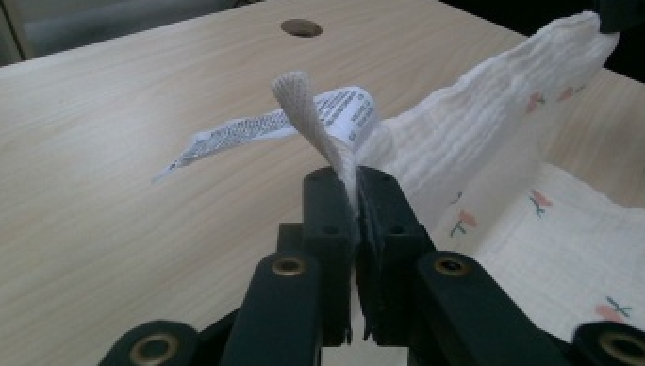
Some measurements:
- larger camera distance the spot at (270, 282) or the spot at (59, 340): The spot at (59, 340)
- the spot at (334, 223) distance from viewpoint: 80mm
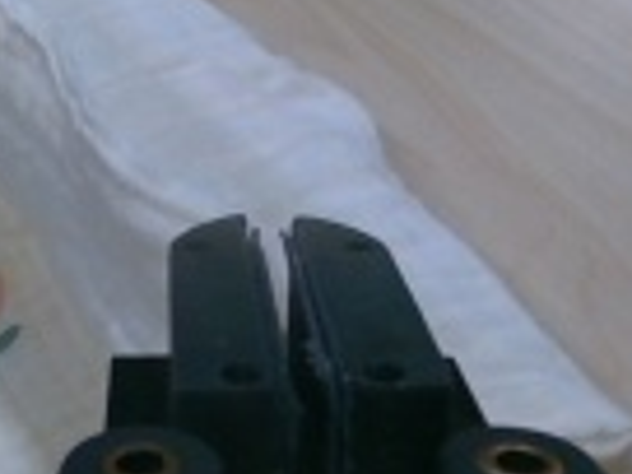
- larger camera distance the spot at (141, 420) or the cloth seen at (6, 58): The cloth seen at (6, 58)
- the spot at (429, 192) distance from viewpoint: 245mm
